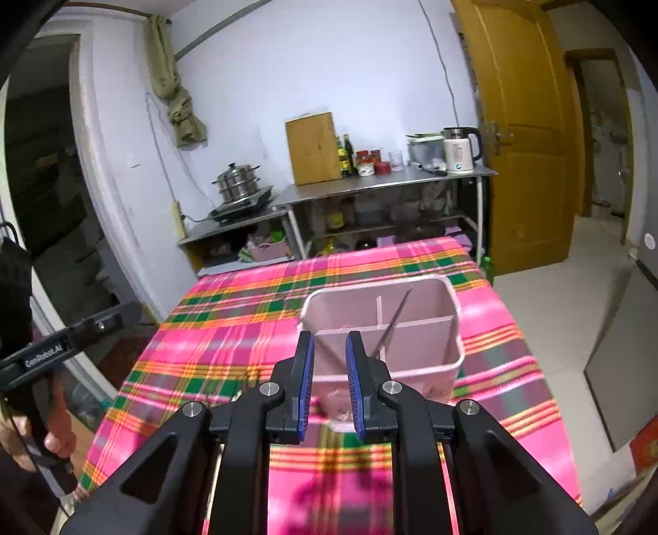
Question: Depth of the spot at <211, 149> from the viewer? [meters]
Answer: approximately 1.51 m

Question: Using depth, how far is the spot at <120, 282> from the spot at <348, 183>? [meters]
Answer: approximately 1.88 m

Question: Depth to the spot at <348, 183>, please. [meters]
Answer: approximately 1.30 m

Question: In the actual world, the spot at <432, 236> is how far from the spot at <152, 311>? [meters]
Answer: approximately 1.70 m

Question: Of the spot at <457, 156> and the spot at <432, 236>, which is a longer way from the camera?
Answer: the spot at <432, 236>

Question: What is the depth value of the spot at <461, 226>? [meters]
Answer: approximately 1.44 m

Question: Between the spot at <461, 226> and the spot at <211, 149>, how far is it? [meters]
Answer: approximately 1.79 m

